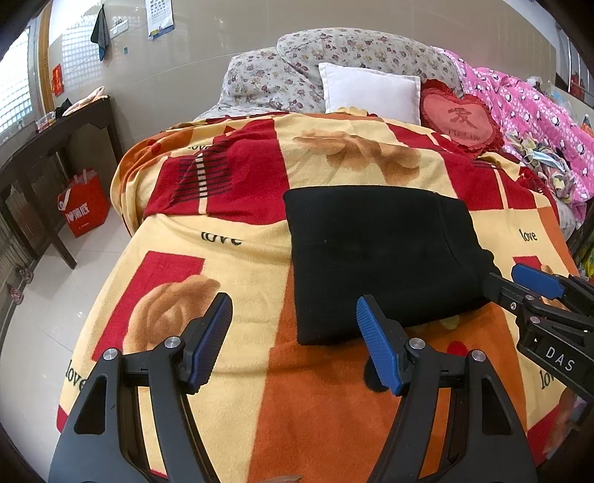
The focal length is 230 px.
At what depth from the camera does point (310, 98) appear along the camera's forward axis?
0.74 m

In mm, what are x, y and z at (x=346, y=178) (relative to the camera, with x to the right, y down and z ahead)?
(71, -89, 301)

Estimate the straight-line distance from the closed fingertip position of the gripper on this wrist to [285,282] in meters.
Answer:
0.09

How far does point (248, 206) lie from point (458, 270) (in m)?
0.26

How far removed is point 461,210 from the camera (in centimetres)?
21.0

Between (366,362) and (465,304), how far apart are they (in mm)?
101

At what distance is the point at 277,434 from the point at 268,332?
0.285 ft

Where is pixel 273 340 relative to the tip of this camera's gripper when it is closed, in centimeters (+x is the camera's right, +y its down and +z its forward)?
(-1.7, 4.5, 4.5)

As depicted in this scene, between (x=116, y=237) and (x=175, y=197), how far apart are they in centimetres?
111.4

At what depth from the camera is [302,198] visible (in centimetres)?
21.8

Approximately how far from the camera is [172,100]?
101.6cm

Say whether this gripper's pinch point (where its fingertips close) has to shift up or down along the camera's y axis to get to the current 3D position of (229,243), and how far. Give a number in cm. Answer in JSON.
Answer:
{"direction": "up", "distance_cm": 3.5}

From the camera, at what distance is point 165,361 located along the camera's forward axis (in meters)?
0.06

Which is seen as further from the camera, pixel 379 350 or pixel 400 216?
pixel 400 216

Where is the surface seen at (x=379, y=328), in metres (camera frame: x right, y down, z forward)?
(0.035, 0.035, 0.086)

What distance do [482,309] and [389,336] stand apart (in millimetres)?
195

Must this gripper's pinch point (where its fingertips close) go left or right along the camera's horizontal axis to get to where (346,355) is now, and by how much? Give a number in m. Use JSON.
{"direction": "right", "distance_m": 0.042}

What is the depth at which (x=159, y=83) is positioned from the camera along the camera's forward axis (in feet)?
3.06

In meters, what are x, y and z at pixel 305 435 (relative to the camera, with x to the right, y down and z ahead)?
(0.008, 0.137, 0.121)

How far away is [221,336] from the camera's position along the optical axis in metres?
0.10

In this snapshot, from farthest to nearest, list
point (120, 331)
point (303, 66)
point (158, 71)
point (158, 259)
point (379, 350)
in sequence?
point (158, 71) > point (303, 66) > point (158, 259) > point (120, 331) > point (379, 350)

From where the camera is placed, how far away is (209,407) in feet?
0.44

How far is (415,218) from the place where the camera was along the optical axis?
0.20m

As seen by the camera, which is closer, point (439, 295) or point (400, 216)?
point (439, 295)

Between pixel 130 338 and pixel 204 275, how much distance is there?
0.11 metres

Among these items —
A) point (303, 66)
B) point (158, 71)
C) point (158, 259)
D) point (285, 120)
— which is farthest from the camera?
point (158, 71)

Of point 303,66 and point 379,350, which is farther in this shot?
point 303,66
